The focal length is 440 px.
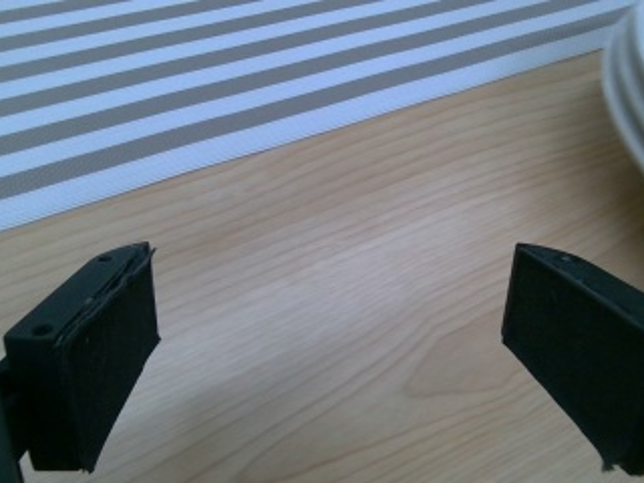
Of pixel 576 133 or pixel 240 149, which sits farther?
pixel 576 133

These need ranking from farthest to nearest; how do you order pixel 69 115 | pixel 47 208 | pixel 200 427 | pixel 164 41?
1. pixel 164 41
2. pixel 69 115
3. pixel 47 208
4. pixel 200 427

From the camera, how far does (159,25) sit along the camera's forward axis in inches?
8.71

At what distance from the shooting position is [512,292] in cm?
9.2

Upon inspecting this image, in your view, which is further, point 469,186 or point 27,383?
point 469,186

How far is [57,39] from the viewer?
204 mm

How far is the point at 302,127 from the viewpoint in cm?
19.9

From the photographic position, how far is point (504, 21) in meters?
0.270

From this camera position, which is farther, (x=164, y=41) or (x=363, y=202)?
(x=164, y=41)

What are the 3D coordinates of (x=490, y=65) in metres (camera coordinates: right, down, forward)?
(0.091, -0.096, 0.244)

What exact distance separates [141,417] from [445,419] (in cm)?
9.6

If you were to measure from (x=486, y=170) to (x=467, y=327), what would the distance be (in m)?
0.079

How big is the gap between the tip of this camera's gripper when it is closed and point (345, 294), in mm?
50

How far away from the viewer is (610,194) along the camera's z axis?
20.7 cm

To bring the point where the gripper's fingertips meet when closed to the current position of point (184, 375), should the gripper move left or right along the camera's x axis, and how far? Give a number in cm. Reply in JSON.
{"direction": "left", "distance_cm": 4.7}

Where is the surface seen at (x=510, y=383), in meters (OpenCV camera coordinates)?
(0.064, 0.048, 0.153)

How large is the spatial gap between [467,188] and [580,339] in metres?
0.128

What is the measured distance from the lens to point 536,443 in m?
0.144

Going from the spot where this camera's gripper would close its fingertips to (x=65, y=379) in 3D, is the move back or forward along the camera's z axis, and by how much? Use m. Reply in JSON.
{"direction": "back", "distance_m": 0.054}

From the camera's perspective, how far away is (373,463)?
5.23 inches

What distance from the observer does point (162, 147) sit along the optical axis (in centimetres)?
18.0

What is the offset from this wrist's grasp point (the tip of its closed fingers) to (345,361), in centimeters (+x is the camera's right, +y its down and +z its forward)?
(0.5, 3.4, 3.5)

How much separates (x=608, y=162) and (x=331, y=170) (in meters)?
0.136

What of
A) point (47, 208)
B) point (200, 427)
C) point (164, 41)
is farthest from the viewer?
point (164, 41)

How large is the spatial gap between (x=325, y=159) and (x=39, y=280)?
0.400 ft

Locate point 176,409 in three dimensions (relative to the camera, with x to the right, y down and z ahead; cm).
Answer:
(-4.5, 5.2, 13.2)

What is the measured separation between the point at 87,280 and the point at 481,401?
12.9cm
